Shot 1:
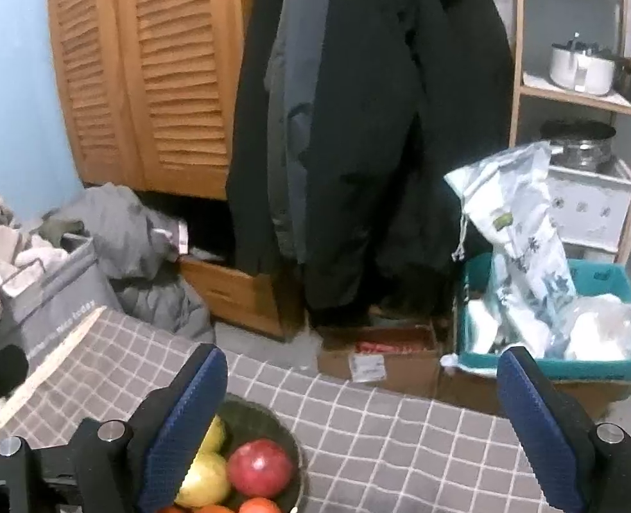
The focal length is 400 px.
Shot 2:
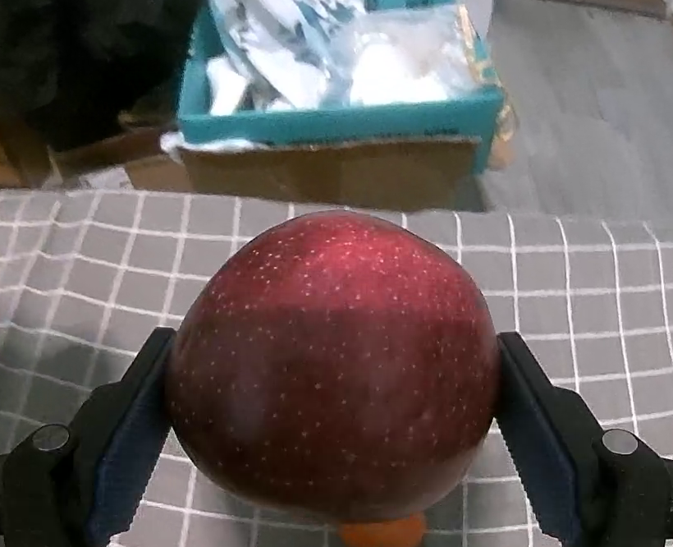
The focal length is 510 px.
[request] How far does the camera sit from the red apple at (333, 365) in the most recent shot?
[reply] 8 cm
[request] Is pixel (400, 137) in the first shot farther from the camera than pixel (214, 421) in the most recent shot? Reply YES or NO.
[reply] YES
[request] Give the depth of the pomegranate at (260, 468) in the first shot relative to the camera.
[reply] 37 cm
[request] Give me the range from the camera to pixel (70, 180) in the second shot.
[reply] 73 cm
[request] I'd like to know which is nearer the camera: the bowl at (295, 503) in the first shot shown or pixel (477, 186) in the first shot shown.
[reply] the bowl at (295, 503) in the first shot shown
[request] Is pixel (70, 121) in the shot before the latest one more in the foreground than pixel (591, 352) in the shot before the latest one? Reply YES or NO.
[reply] NO
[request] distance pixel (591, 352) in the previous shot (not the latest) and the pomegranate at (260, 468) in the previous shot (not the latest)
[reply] 53 cm
